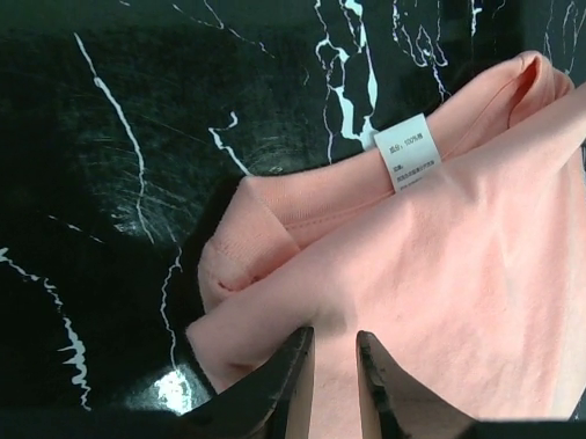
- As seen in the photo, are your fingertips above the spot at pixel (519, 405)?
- Yes.
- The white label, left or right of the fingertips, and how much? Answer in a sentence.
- I need to move sideways to line up with the white label, and the move is 2.8 centimetres right.
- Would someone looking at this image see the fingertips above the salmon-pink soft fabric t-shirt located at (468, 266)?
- No.
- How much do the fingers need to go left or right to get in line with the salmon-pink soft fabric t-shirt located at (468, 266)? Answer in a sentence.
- Lining my fingers up with the salmon-pink soft fabric t-shirt takes a sideways move of 5.4 centimetres right.
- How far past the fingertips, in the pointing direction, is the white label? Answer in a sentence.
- Projected onto the approach axis, the distance from the fingertips to the white label comes to 7.6 centimetres.
